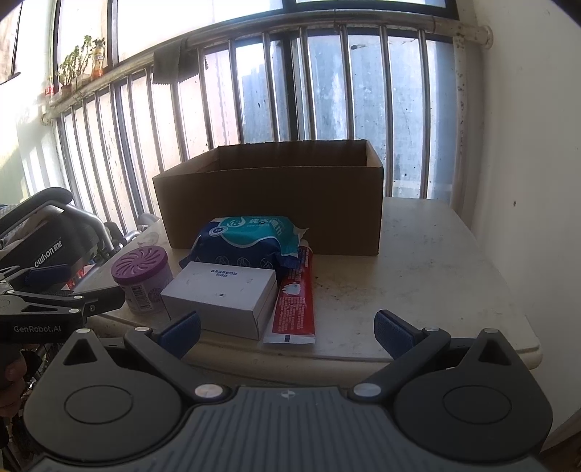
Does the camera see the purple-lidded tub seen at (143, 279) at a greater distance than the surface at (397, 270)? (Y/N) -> N.
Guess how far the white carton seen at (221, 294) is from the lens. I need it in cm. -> I'd say 22 centimeters.
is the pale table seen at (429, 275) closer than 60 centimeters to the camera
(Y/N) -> Y.
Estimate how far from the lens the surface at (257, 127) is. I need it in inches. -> I'd estimate 41 inches.
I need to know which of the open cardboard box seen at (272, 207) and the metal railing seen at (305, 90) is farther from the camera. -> Farther: the metal railing
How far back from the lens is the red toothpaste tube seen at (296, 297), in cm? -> Around 24 centimeters.
